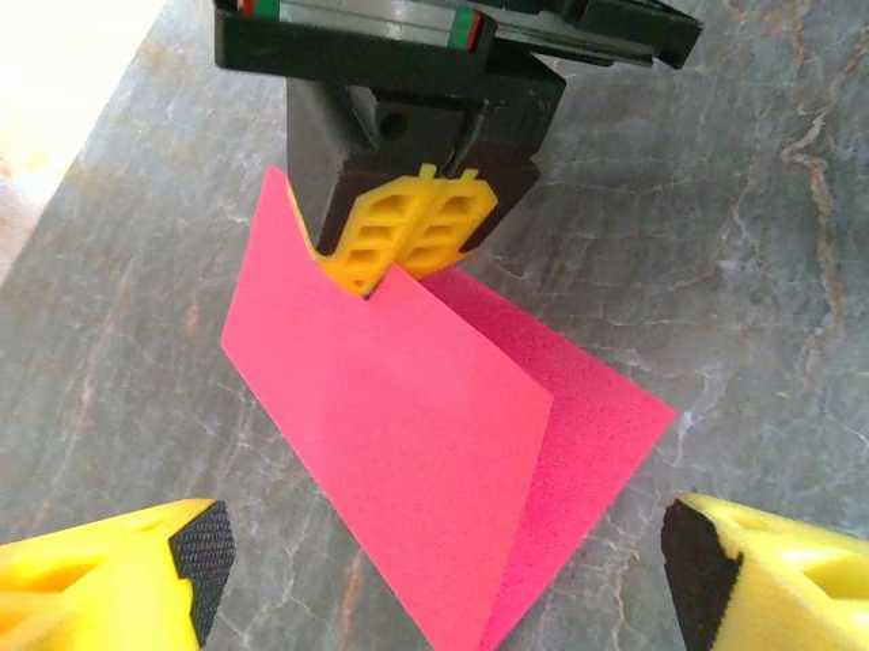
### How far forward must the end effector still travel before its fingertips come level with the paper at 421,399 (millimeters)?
about 52 millimeters

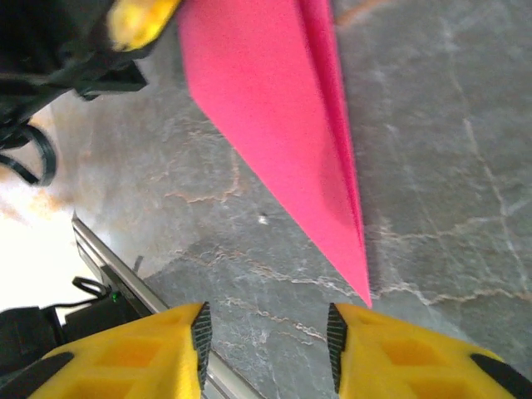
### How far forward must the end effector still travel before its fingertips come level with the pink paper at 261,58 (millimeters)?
about 65 millimeters

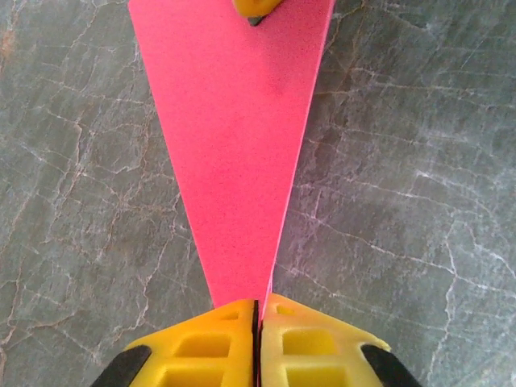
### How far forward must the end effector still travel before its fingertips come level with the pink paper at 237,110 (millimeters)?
about 33 millimeters

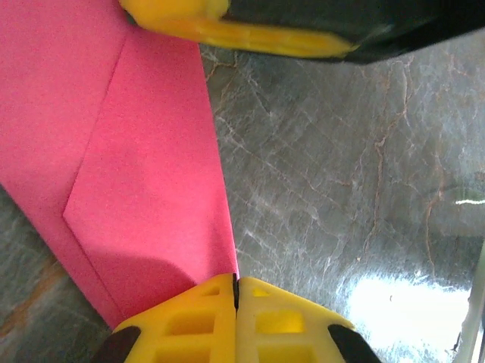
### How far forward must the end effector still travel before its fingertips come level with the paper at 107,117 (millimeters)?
about 7 millimeters

